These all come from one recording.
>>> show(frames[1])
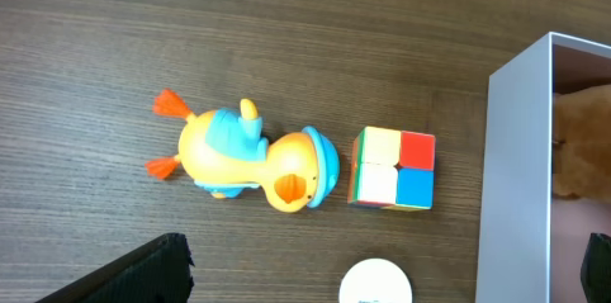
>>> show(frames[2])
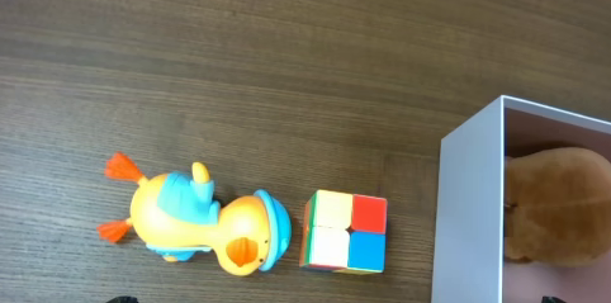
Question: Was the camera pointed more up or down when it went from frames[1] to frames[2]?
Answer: up

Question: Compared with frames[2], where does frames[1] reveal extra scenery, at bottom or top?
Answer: bottom

